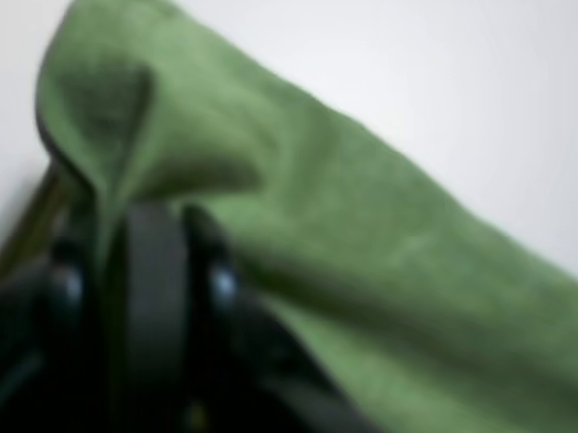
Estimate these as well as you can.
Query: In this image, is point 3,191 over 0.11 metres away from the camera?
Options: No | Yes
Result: Yes
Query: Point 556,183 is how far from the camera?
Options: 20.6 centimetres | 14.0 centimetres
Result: 20.6 centimetres
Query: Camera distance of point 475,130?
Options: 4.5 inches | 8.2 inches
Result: 8.2 inches
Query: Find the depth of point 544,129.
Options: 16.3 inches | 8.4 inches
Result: 8.4 inches
